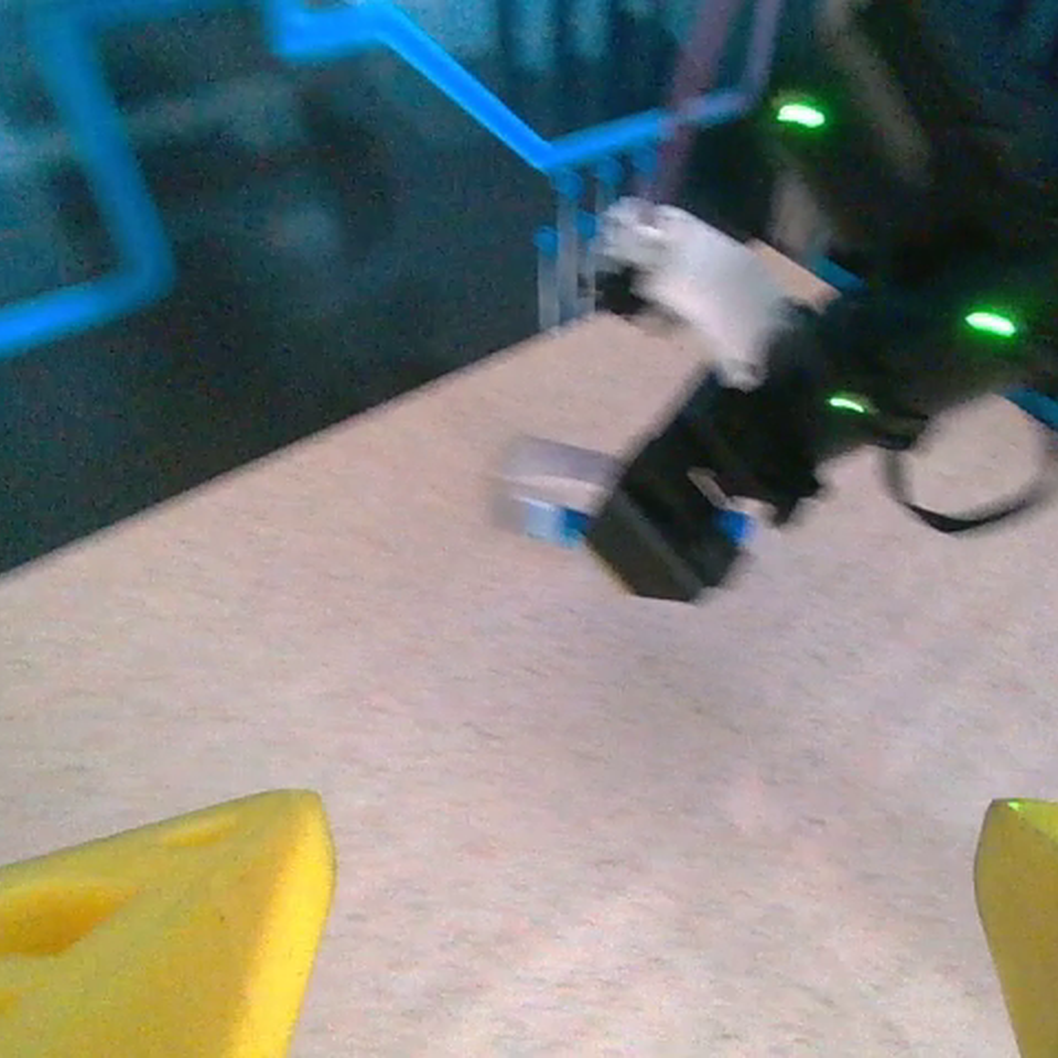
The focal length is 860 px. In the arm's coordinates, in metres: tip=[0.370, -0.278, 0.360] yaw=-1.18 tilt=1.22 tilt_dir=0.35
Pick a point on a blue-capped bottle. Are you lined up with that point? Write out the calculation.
Blue-capped bottle: at (554, 483)
Where the gripper would land if it went straight down: below the image
Offset right in the image ≈ -0.032 m
Offset up in the image ≈ 0.335 m
Image right, in the arm's axes = (cos(yaw), sin(yaw)) = (cos(-1.18), sin(-1.18)) = (0.381, -0.925)
Image up, in the arm's axes = (-sin(yaw), cos(yaw)) = (0.925, 0.381)
Move = offset right × image right + offset up × image up = -0.032 × (0.381, -0.925) + 0.335 × (0.925, 0.381) = (0.298, 0.157) m
New position = tip + move = (0.370, -0.278) + (0.298, 0.157) = (0.668, -0.121) m
Distance to move = √(0.298² + 0.157²) = 0.337 m
Lined up (within 0.02 m)? 0.337 ≥ 0.02, so no
